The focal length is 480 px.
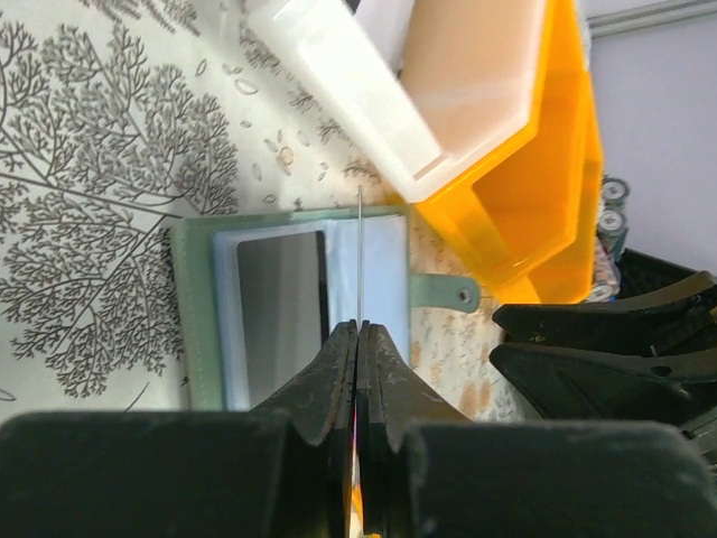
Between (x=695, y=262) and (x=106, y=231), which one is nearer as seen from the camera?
(x=106, y=231)

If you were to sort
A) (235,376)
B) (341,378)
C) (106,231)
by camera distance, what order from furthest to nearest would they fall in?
(235,376), (106,231), (341,378)

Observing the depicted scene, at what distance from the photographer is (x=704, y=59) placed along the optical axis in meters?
0.761

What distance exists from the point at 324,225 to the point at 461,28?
0.140m

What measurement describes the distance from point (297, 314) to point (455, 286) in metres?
0.120

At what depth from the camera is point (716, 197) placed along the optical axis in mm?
731

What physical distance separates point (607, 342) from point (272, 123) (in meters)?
0.225

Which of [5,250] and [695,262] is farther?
[695,262]

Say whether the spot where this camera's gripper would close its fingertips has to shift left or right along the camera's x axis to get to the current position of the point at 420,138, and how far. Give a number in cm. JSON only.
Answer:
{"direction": "right", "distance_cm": 2.7}

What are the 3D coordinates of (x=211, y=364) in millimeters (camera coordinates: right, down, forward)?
(-51, 33, 167)

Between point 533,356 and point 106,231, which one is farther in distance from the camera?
point 533,356

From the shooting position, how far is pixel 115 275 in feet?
0.475

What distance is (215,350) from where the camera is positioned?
0.169 metres

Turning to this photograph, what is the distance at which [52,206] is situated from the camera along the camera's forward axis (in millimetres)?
130

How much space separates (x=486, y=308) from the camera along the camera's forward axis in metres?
0.425

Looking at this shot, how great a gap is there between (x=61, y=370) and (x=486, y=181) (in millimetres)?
302

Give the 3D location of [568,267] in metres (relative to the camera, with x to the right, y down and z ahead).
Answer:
(0.186, -0.001, 0.423)

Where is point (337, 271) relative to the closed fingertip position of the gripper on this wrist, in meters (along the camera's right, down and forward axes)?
(-0.010, -0.019, 0.072)

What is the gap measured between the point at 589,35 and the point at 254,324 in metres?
0.909

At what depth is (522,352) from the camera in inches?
9.71

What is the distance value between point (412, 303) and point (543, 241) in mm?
102

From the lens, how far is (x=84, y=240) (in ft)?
0.450

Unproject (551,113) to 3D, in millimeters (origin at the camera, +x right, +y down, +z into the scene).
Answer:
(143, -114, 352)

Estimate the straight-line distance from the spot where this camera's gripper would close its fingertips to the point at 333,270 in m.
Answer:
0.074

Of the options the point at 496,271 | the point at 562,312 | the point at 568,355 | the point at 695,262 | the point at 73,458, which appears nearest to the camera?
the point at 73,458

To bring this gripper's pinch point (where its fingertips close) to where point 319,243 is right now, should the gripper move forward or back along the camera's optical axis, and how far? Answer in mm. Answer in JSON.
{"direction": "forward", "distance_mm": 61}

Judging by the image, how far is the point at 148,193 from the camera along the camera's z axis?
0.153 metres
